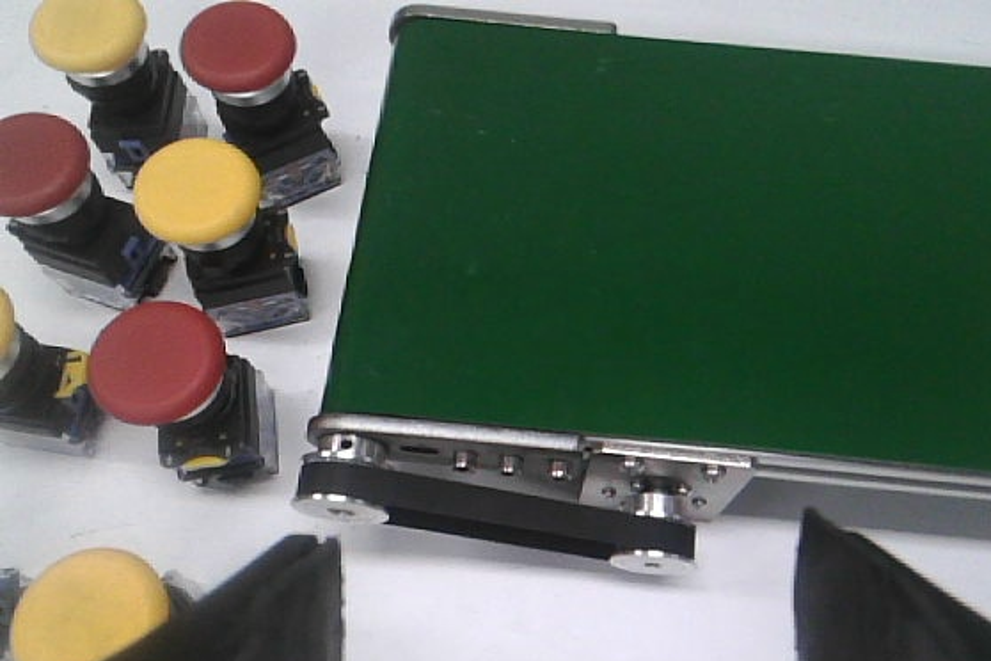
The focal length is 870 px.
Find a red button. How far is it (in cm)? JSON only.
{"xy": [160, 356], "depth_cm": 25.2}
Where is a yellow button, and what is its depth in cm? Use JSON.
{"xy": [100, 599], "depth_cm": 22.8}
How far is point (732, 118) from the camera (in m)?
0.297
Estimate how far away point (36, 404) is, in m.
0.286
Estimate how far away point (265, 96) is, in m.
0.304
